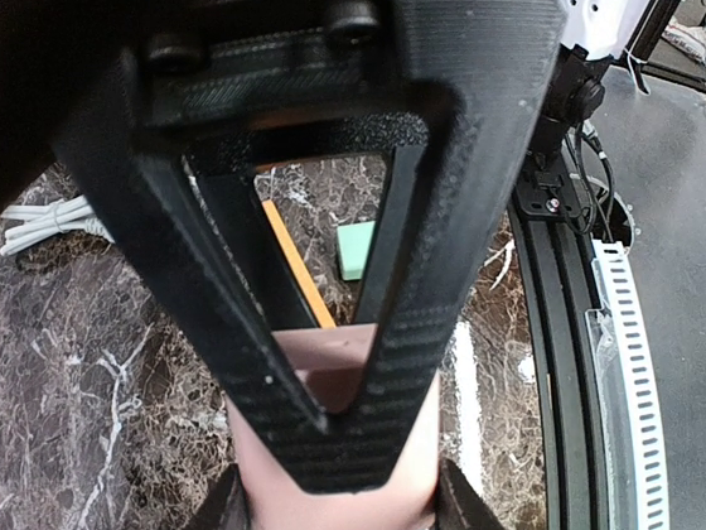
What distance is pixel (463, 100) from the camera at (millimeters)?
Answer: 43 millimeters.
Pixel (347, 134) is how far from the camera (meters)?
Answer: 0.097 meters.
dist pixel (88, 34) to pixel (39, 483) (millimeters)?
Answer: 365 millimeters.
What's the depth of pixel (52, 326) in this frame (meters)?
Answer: 0.311 meters.
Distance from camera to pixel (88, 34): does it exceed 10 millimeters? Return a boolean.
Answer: True
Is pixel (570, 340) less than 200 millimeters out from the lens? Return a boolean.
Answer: False
